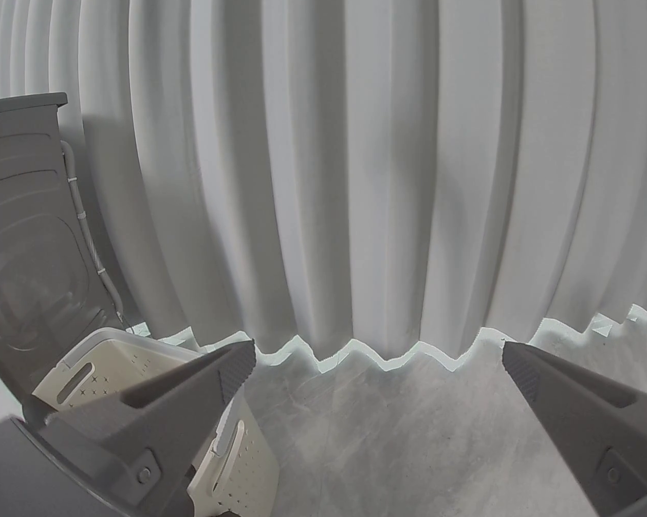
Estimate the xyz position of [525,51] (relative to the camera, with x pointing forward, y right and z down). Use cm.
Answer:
(37.0, 44.2, -45.6)

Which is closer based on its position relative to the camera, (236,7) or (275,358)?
(236,7)

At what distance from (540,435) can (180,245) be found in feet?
3.452

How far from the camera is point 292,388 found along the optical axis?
754mm

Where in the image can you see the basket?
(117,360)

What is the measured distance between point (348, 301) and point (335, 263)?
0.147 metres

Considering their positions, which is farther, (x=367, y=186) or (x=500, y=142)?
(x=367, y=186)

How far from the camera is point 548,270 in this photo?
557 millimetres

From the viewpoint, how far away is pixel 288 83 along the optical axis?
17.59 inches

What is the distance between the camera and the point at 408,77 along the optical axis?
1.370 feet

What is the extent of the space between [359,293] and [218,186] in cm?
44.9

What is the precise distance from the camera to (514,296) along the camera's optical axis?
2.156ft

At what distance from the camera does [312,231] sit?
1.982 feet

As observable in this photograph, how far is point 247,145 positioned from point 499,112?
0.542m

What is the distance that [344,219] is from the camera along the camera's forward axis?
0.640 metres

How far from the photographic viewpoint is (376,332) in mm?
749

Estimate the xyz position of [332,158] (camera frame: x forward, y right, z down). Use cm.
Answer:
(55.6, 1.6, -21.5)
